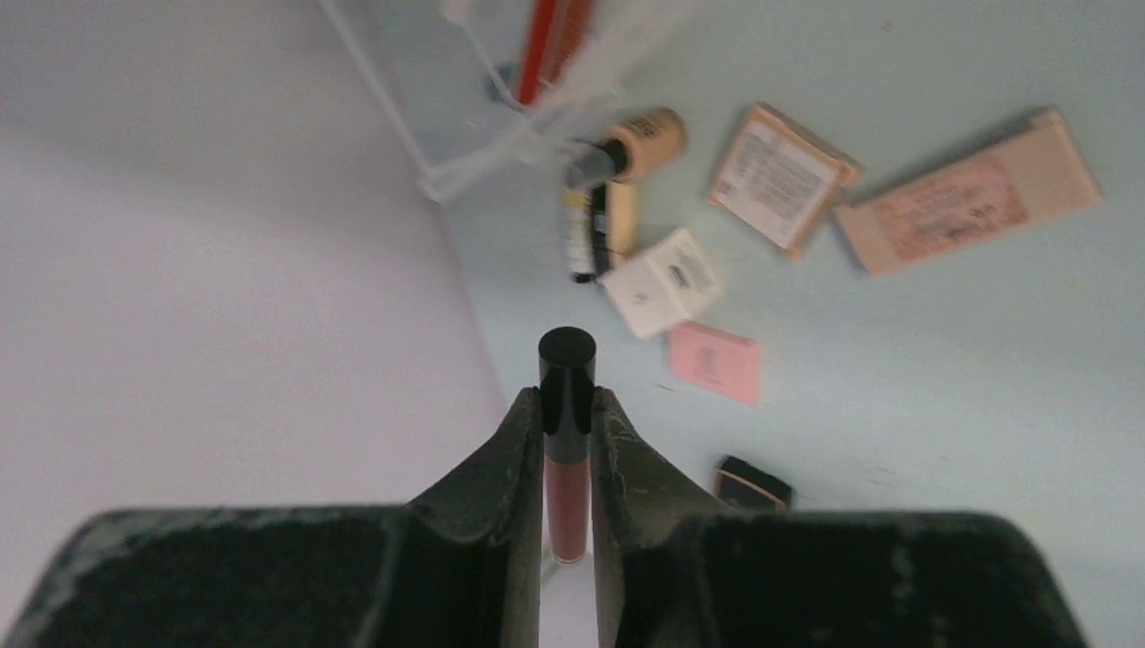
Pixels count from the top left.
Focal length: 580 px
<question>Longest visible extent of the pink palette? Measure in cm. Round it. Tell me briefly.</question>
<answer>Approximately 8 cm.</answer>
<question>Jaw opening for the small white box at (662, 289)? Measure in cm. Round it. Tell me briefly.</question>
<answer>Looks like 7 cm.</answer>
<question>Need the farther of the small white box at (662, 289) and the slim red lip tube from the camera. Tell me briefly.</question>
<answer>The small white box sits farther back.</answer>
